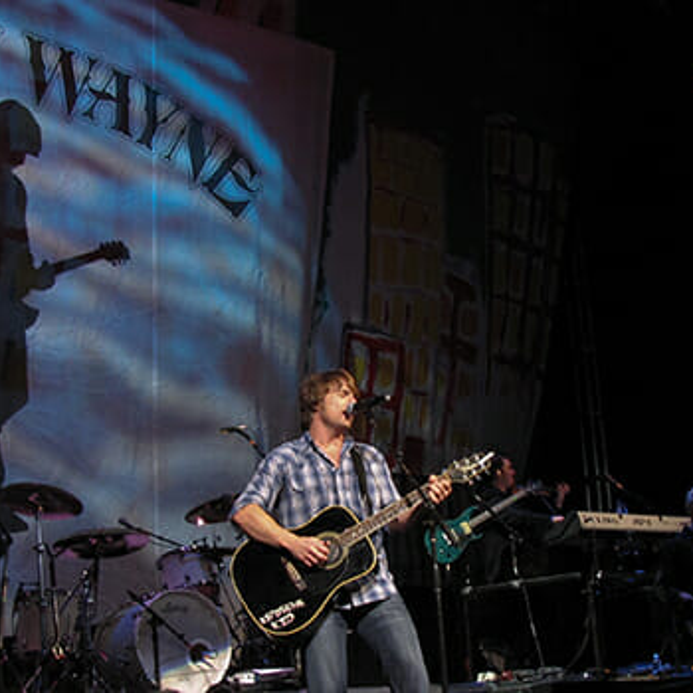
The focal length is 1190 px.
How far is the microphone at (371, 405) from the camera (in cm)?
464.5
